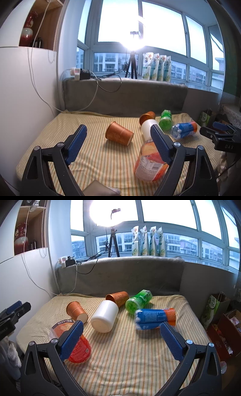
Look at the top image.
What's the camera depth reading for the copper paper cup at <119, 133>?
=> 29.3 cm.
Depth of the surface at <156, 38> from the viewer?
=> 109.1 cm.
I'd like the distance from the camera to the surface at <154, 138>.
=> 9.5 cm.
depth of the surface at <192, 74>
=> 123.7 cm.
